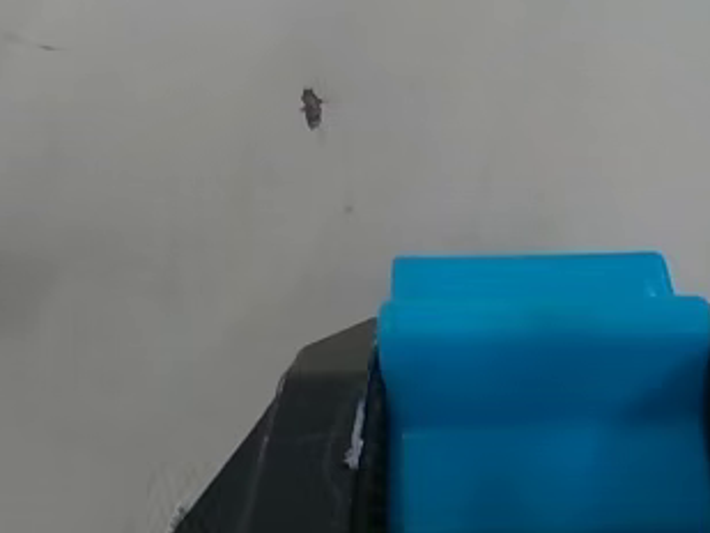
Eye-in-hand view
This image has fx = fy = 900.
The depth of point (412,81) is 13.6 centimeters.
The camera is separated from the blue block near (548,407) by 7.9 centimeters.
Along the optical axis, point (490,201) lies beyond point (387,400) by 4.3 centimeters.
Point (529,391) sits 7.8 centimeters from the camera.
